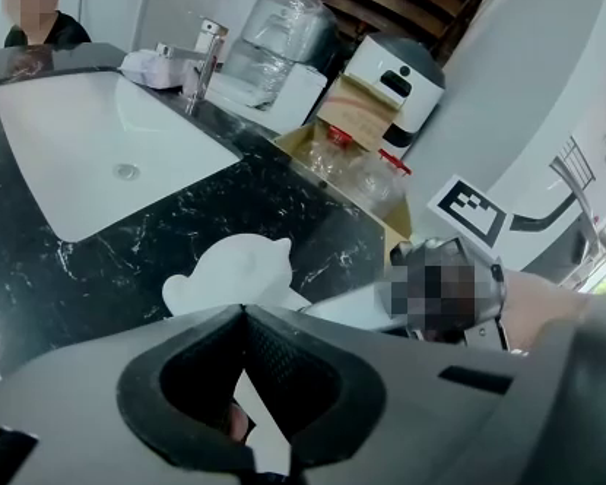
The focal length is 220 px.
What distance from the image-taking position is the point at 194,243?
0.650ft

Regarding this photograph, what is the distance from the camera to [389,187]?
0.96 metres

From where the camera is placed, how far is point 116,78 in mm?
294

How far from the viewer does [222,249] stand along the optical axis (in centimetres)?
13.1

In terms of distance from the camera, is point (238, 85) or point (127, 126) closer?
point (127, 126)

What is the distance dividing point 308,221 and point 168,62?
16.86 inches

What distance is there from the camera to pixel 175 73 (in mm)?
331

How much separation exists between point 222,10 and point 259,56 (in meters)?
2.12

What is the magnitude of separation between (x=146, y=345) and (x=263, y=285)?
79mm

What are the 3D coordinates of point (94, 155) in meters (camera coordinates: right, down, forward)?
(-0.248, -0.099, 0.176)

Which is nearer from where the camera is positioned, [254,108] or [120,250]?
[120,250]

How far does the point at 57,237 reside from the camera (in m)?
0.11

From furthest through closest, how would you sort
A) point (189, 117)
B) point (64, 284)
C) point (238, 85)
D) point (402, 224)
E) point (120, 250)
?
point (238, 85) → point (402, 224) → point (189, 117) → point (120, 250) → point (64, 284)

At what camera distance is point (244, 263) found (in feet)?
0.42

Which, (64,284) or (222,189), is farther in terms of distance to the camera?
(222,189)

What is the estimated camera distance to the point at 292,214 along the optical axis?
0.32m

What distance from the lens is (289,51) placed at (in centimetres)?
107.2

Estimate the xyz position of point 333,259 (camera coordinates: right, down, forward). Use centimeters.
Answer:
(4.1, 2.3, 30.9)

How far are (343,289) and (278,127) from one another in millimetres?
937

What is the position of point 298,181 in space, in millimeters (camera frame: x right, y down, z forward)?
(-5, -107, 387)

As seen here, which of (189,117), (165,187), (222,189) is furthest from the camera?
(189,117)

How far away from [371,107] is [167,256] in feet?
3.44

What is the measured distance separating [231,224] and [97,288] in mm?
151
